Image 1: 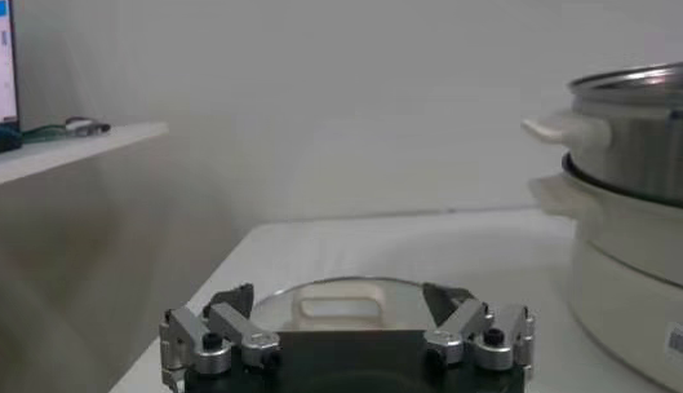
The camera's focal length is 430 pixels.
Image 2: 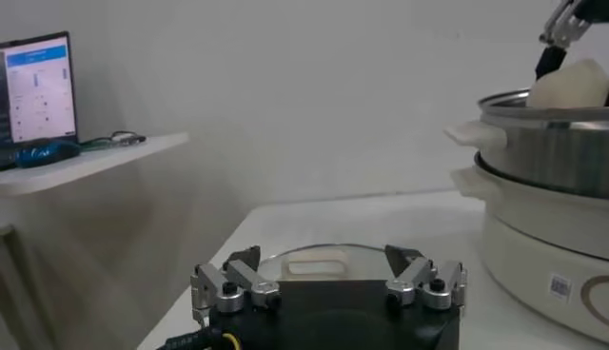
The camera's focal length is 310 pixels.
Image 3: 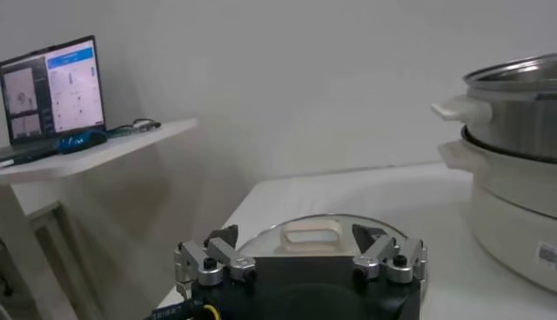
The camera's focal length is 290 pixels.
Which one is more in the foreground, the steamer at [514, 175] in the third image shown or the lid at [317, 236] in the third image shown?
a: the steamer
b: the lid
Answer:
a
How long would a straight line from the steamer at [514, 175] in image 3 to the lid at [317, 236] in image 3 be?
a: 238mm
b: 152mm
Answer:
a
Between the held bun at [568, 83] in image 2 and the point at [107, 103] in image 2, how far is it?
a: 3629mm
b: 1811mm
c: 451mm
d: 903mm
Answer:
d
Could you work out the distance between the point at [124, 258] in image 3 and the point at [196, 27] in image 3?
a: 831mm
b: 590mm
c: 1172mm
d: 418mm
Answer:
a
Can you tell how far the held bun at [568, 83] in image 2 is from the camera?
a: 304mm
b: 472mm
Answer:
a
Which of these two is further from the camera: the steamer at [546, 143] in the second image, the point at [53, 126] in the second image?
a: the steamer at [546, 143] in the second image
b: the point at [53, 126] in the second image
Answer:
b
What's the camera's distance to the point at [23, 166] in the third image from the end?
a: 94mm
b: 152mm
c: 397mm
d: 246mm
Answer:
c
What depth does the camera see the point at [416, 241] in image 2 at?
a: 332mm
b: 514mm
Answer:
b
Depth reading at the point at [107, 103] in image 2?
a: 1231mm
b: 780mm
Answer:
b
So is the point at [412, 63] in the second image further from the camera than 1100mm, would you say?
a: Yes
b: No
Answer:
b
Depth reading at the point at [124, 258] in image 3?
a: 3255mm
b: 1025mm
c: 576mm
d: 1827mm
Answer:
b
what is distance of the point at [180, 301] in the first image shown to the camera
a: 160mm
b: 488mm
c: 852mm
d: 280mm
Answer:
c
